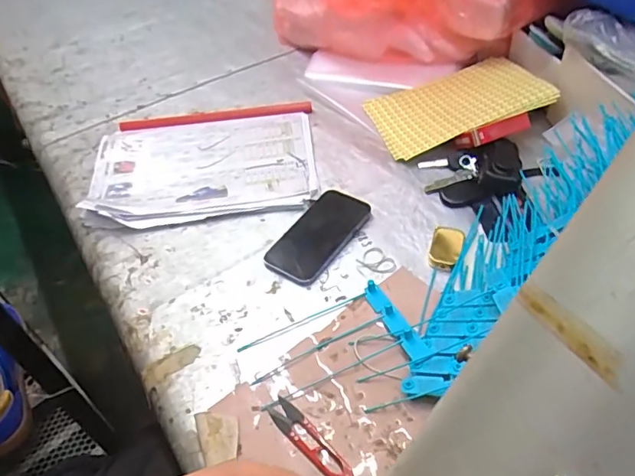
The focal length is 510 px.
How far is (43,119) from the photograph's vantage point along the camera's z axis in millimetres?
866

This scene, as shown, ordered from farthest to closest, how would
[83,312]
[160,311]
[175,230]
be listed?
1. [83,312]
2. [175,230]
3. [160,311]

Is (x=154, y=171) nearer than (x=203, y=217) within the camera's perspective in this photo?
No

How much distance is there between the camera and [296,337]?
21.30 inches

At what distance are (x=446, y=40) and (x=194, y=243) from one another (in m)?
0.549

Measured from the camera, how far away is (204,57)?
1.029 meters

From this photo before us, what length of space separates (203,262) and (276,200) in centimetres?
13.0

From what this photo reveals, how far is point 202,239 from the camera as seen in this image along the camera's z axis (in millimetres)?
647

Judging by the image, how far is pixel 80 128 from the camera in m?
0.844

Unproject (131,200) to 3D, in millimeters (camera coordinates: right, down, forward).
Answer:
(-254, -52, 696)

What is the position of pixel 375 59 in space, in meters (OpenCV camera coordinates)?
(0.107, -0.330, 0.941)

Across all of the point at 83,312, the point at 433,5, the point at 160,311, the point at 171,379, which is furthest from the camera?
the point at 83,312

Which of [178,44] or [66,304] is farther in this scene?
[66,304]

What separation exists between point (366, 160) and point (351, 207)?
0.392ft

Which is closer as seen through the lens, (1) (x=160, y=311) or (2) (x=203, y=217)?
(1) (x=160, y=311)

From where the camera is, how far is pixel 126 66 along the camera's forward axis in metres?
1.003

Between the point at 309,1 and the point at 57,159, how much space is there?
0.498m

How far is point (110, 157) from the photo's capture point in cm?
77.7

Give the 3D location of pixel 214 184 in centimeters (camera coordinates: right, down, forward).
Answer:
(-14.4, -7.5, 70.9)

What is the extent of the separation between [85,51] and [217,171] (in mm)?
550

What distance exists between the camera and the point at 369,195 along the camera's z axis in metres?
0.684

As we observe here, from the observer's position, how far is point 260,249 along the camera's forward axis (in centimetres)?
62.5

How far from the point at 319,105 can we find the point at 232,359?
1.615ft
